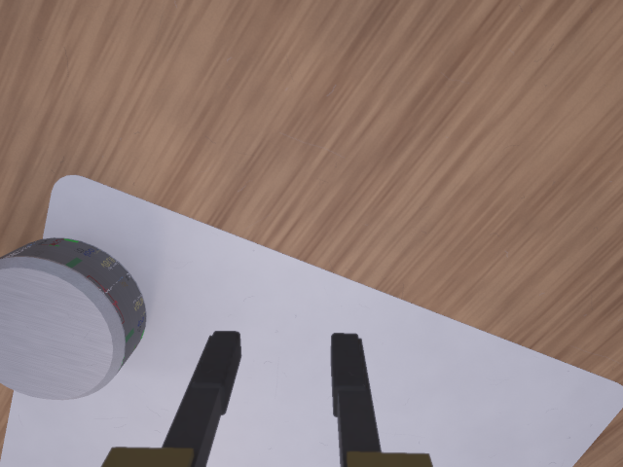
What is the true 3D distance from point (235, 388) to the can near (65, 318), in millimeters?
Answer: I get 107 mm.
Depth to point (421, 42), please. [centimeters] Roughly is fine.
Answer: The camera is 18 cm from point (421, 42).
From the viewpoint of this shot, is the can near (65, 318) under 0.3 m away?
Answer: yes
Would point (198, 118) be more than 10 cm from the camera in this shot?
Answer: yes
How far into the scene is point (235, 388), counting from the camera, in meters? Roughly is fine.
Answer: About 0.25 m from the camera.
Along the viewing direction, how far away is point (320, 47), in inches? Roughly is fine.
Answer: I'd say 7 in.
